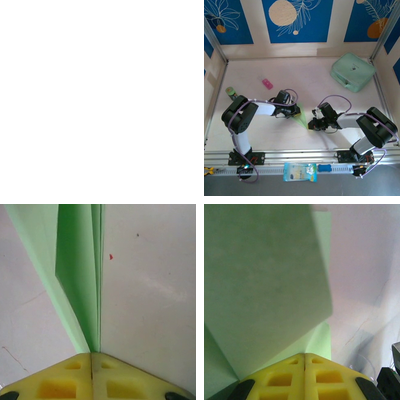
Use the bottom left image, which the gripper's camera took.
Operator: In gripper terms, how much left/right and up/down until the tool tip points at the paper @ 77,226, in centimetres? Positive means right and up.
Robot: [-0.5, 5.2]
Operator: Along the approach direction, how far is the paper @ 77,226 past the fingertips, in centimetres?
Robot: 1.5
